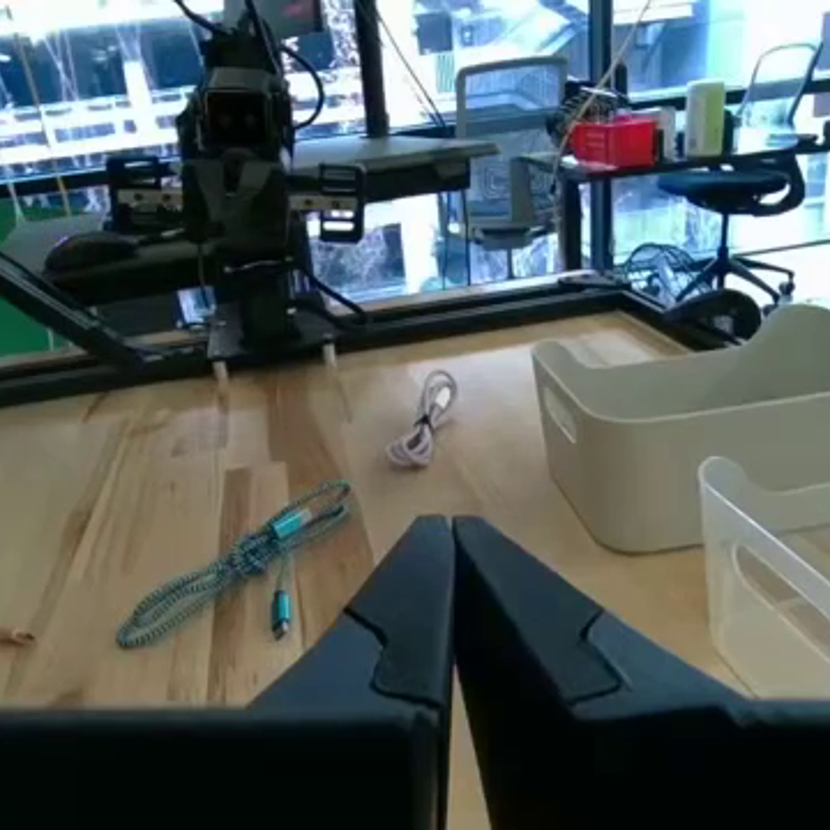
The gripper's remaining advance to be level with the white bin @ x=646, y=429 is 0.230 m.
To grasp the white bin @ x=646, y=429, the jaws have to slide right.
